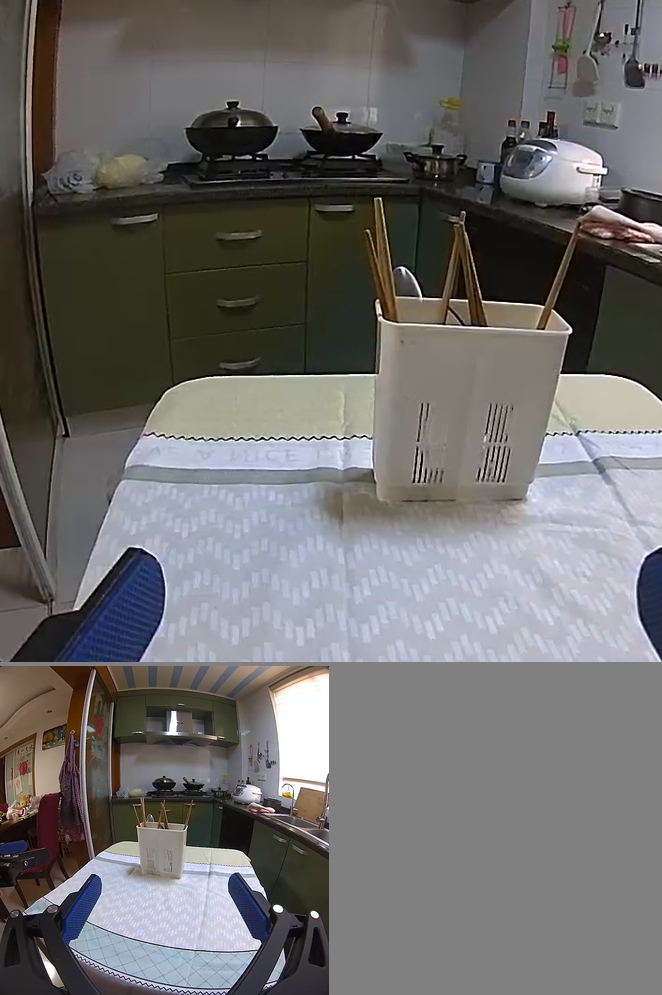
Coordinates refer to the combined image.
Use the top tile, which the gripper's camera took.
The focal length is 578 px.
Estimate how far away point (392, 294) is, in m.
0.435
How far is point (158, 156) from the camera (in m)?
1.920
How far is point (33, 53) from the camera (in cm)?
132.3
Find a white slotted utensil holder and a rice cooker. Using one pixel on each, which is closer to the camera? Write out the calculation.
White slotted utensil holder: at (466, 415), depth ≈ 43.6 cm
Rice cooker: at (553, 170), depth ≈ 157.6 cm
Depths: 43.6 < 157.6
Closer to the camera: white slotted utensil holder
